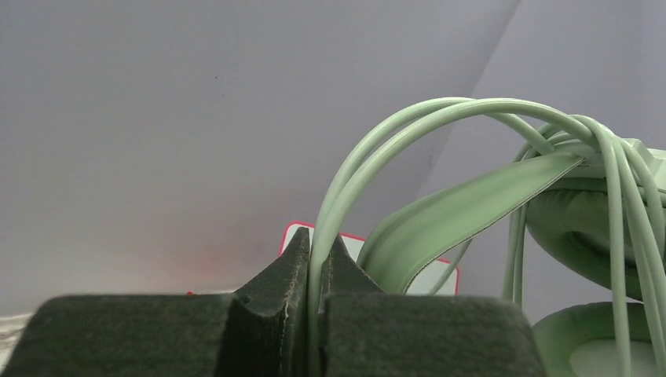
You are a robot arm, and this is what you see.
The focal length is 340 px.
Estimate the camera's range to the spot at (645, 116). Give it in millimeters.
approx. 583 millimeters

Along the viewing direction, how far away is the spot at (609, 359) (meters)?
approx. 0.169 meters

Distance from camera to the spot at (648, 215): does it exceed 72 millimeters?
yes

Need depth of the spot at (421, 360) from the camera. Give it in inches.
approx. 1.2 inches

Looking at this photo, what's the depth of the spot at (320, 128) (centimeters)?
approx. 69.1 centimeters

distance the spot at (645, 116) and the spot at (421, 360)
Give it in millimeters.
approx. 779 millimeters

